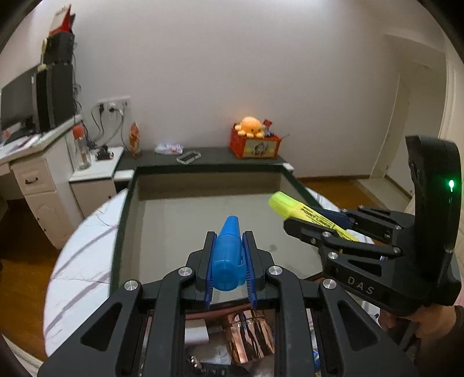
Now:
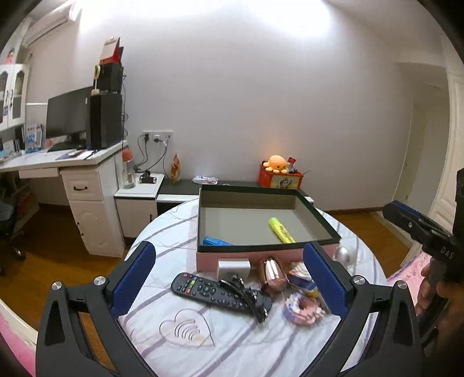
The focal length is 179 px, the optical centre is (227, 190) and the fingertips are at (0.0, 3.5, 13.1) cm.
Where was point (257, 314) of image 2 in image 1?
out of view
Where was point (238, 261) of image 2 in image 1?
[189, 329]
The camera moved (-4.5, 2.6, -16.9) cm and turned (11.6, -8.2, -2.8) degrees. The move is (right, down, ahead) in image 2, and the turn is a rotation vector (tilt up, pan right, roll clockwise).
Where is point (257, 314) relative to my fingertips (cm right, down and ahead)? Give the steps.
In image 1: out of view, so can't triangulate
Depth ~ 19.7 cm
Right of the camera ~ 4.1 cm
Down from the camera ~ 16.8 cm
From the fingertips = (right, down, depth) - fingertips = (4.1, 16.8, 19.7) - (0.0, 3.5, 13.1) = (4.1, 13.3, 6.6) cm
If I closed now, would that point be between the fingertips? no
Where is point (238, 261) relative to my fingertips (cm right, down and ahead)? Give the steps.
In image 1: (189, 329)
Lens distortion: too large to triangulate
Depth ~ 26.4 cm
Right of the camera ~ 1.8 cm
Down from the camera ~ 11.1 cm
From the fingertips = (right, down, depth) - fingertips = (1.8, 11.1, 26.4) - (0.0, 3.5, 13.1) = (1.8, 7.6, 13.3) cm
If I closed now, would that point be between the fingertips? no
